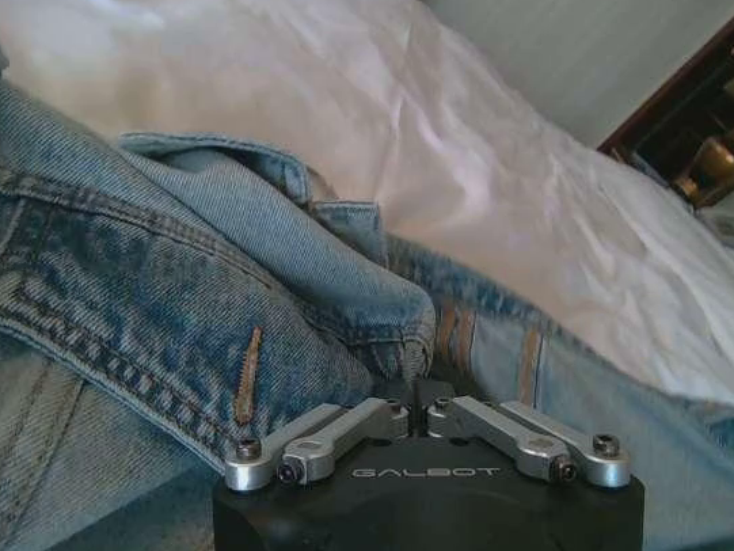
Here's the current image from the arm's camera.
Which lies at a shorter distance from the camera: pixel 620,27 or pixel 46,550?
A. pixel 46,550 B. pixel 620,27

A

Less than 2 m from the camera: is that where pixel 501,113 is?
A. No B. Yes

B

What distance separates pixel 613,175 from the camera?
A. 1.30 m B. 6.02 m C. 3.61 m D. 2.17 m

A

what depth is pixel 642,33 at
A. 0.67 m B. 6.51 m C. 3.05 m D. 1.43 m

C

